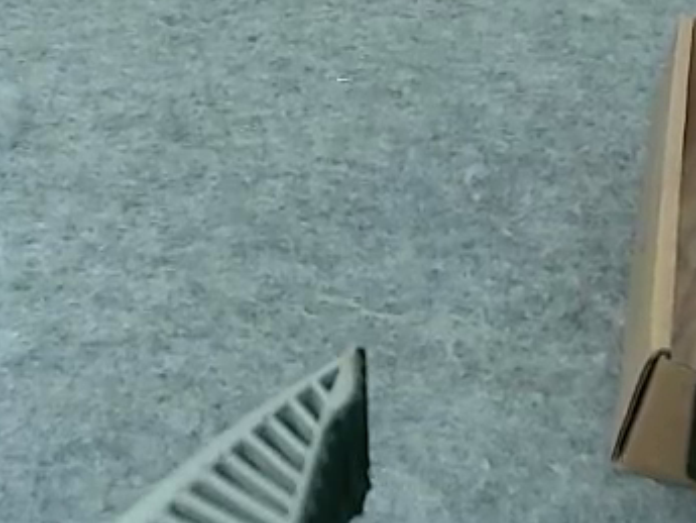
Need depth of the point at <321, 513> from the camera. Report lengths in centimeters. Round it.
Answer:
10 centimeters
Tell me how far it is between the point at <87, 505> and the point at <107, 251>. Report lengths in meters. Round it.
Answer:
0.10 meters
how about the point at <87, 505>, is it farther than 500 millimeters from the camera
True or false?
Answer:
false
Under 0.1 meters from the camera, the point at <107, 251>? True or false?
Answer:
false
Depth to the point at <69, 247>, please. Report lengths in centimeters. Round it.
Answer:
32 centimeters
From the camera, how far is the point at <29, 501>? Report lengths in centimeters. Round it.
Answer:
26 centimeters
